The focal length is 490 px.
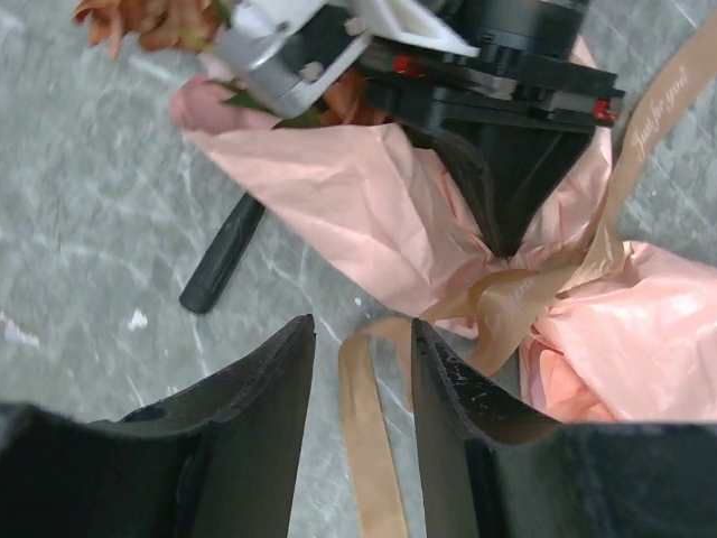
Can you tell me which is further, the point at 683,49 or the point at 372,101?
the point at 683,49

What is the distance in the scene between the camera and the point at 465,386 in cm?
9.1

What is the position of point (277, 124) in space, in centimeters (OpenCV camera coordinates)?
(-4.3, -7.6, 25.8)

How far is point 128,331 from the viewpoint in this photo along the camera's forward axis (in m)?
0.302

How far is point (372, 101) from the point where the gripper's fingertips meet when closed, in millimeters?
101

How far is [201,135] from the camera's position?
0.250 metres

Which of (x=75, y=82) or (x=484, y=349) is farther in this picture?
(x=75, y=82)

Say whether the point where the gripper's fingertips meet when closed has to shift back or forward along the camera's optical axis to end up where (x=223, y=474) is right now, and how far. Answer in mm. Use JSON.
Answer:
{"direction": "back", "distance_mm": 84}

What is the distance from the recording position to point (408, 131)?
0.720 ft

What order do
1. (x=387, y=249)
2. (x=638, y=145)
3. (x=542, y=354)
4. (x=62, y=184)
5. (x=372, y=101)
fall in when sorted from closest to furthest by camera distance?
1. (x=372, y=101)
2. (x=542, y=354)
3. (x=387, y=249)
4. (x=638, y=145)
5. (x=62, y=184)

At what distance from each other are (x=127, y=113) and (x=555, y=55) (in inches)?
10.46

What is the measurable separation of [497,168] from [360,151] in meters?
0.062

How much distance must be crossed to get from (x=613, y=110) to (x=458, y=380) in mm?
171

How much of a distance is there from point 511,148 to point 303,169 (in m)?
0.099

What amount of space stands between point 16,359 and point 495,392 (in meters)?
0.326

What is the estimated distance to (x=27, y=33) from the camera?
0.338 m

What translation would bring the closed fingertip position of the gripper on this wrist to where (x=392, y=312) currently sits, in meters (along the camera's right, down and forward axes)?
(0.019, 0.007, 0.133)

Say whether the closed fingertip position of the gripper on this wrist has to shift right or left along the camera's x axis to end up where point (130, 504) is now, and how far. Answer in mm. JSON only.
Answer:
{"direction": "left", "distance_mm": 24}

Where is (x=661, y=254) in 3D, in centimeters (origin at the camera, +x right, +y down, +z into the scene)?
(14.7, -0.7, 22.5)

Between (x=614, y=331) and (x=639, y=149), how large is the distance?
0.122 m

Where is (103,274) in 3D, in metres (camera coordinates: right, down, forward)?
(-0.159, 0.003, 0.309)

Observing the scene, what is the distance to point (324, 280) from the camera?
0.291 meters

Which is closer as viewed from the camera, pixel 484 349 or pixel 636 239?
pixel 484 349

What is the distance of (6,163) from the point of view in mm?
327

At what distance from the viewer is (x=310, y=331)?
0.454 feet

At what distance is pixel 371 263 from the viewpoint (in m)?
0.266

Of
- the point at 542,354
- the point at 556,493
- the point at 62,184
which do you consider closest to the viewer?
the point at 556,493
